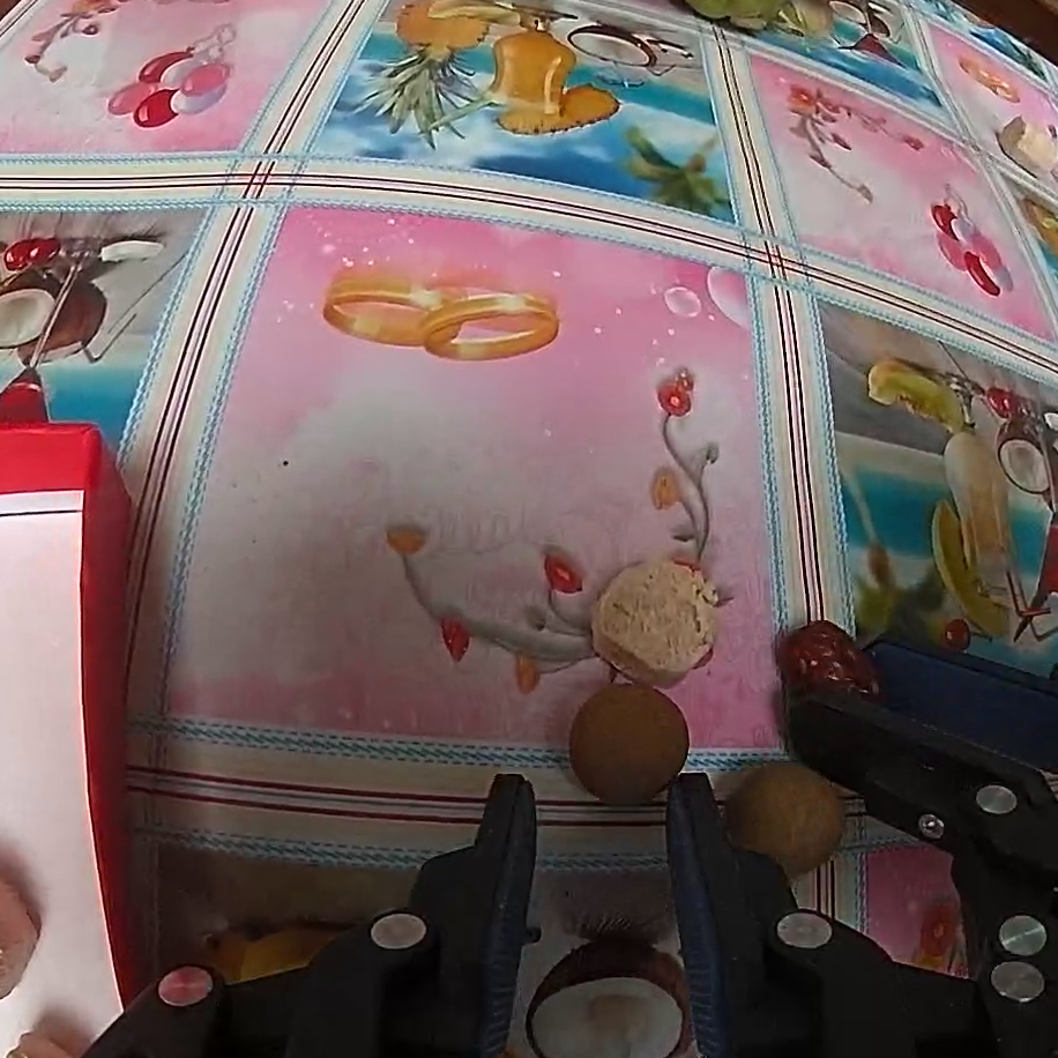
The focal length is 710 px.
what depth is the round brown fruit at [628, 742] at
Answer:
12.8 cm
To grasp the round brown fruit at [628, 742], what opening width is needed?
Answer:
2.2 cm
